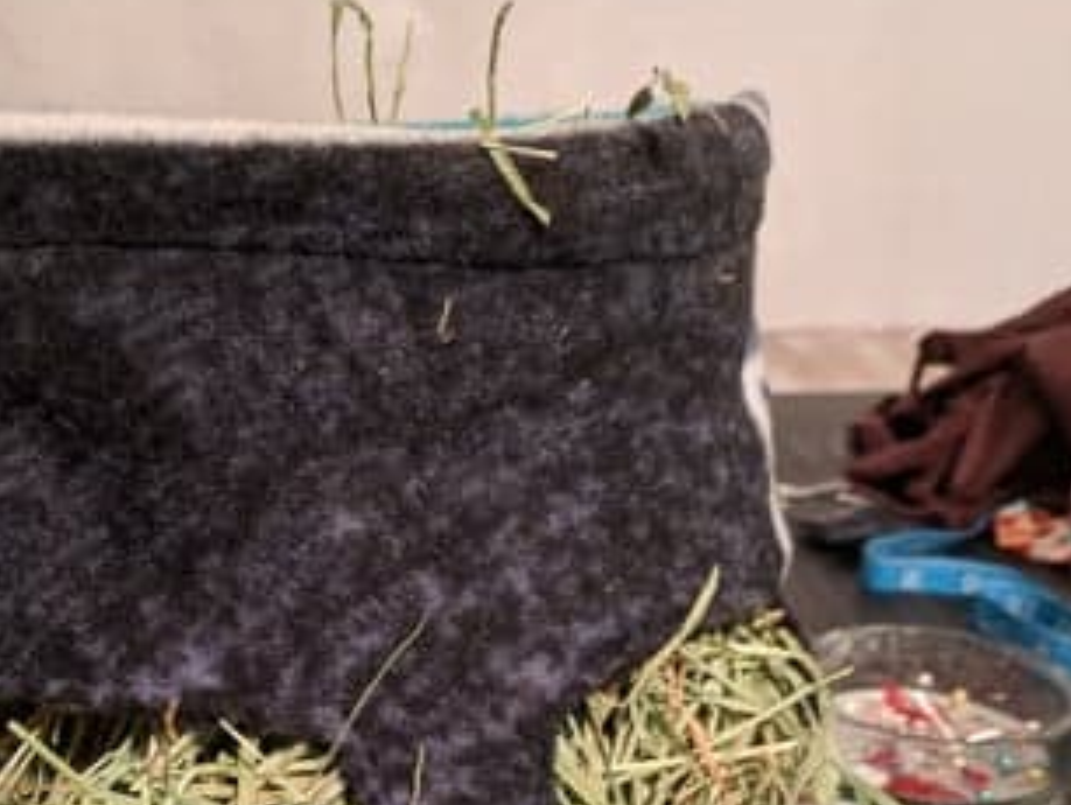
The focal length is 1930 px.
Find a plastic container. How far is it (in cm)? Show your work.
Location: (953, 729)
Edge pixels: (817, 642), (1062, 799)
Span in the image = sqrt((1062 - 817)^2 + (799 - 642)^2) = 291 px
Actual span ≈ 9.9 cm
Depth = focal length * actual span / span in the image = 1930 * 9.9 / 291 = 65.7 cm
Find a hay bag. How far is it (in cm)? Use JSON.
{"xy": [246, 659], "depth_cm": 41.2}
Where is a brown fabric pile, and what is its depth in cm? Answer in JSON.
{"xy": [1016, 404], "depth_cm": 82.8}
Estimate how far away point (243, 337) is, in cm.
41.1
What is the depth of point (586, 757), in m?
0.441
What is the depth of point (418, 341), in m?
0.419
